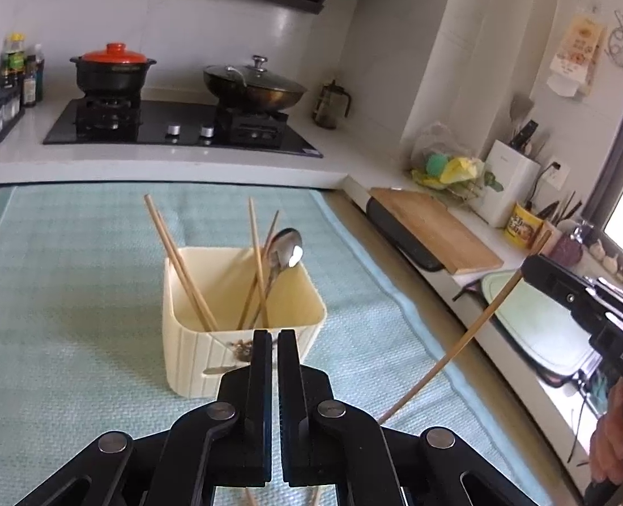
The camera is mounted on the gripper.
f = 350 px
**How far back from the lens is the spot at [510, 176]?**
Around 0.94 meters

**Calculate the distance from the cream ribbed holder at [193, 356] to the metal spoon at [289, 248].**
Around 0.18 meters

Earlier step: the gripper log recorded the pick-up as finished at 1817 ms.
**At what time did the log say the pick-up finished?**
1817 ms

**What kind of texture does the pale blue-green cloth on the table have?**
A woven texture

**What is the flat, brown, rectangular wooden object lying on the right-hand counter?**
It is a wooden cutting board.

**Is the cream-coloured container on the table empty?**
No, it has utensils standing in it.

**Is the lidded wok at [254, 85] in front of the metal spoon at [289, 248], as seen from the camera?**
No

**I need to know: is the cream ribbed holder at [193, 356] nearer the camera than the light-blue mat at [46, 318] is?**
Yes

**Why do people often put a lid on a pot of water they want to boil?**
A lid traps heat and steam, so the water boils sooner.

